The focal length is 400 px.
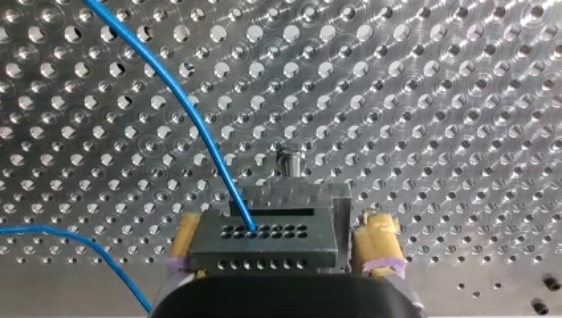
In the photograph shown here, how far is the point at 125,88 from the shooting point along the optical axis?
0.774 feet

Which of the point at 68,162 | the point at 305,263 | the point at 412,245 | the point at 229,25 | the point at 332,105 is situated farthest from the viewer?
the point at 412,245

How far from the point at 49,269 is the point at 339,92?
26.3cm

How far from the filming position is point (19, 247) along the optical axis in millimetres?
304

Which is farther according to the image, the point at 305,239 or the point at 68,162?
the point at 68,162

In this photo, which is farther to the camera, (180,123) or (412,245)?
(412,245)

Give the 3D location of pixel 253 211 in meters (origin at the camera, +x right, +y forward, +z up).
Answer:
(-0.009, 0.127, -0.013)

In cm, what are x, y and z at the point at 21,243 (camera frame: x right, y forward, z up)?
(-19.6, 30.2, -5.5)

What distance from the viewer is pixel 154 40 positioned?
22.1 cm

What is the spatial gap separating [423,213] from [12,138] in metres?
0.28

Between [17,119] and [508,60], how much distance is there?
0.961 ft

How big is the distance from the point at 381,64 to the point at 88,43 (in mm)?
164

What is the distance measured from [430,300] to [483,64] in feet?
0.65

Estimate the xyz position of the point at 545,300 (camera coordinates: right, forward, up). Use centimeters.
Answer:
(21.7, 33.0, -10.7)

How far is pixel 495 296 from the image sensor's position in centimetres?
32.7

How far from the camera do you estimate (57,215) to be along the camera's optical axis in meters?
0.29

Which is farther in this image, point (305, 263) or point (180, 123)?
point (180, 123)

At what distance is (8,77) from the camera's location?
0.765 feet

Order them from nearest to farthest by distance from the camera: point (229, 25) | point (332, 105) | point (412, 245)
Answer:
point (229, 25) → point (332, 105) → point (412, 245)

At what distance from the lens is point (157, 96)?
0.24 metres

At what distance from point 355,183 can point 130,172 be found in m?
0.15

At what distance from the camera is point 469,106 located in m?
0.24

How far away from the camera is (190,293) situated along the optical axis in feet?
0.28
